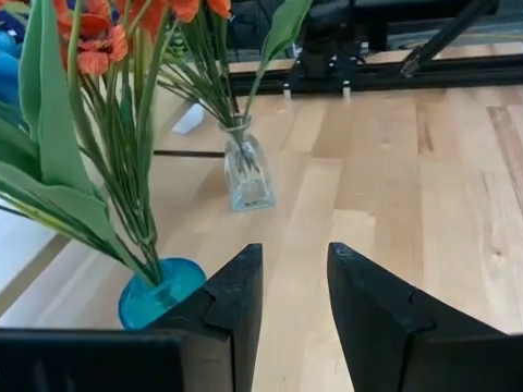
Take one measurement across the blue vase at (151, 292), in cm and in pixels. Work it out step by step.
True span ≈ 7.0 cm
Opposite edges: (119, 316), (193, 262)
Apparent span = sqrt((193 - 119)^2 + (316 - 262)^2) = 92 px
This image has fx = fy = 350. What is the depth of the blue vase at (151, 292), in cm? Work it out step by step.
Distance = focal length * true span / apparent span = 350 * 7.0 / 92 = 26.6 cm
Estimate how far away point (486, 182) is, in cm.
40.3
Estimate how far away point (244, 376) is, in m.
0.073
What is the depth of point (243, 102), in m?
0.680
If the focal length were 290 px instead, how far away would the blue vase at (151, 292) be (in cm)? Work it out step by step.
Distance = focal length * true span / apparent span = 290 * 7.0 / 92 = 22.1 cm
